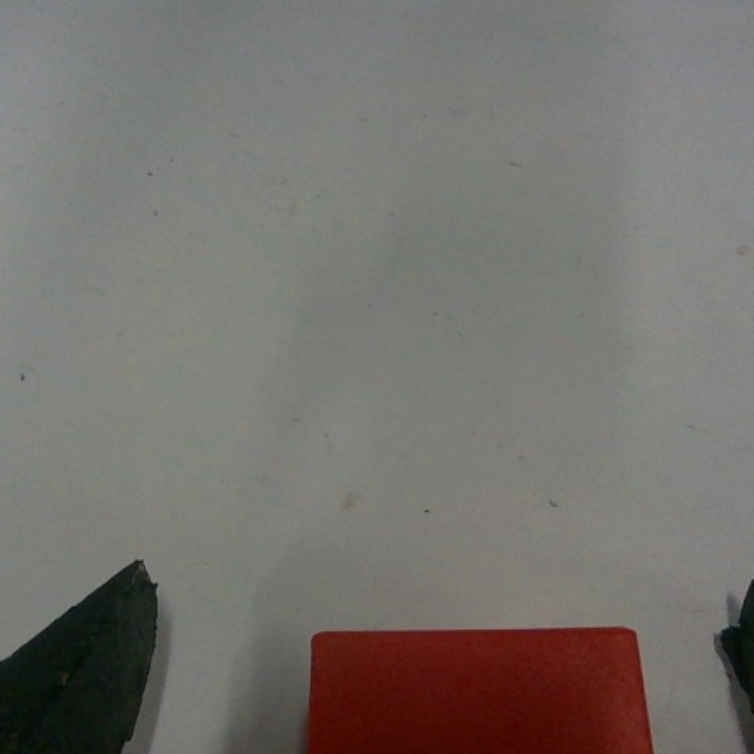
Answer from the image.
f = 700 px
Work out how far the gripper fingertips are from the magnetic block located at x=479, y=739. Give it in millimeters.
28
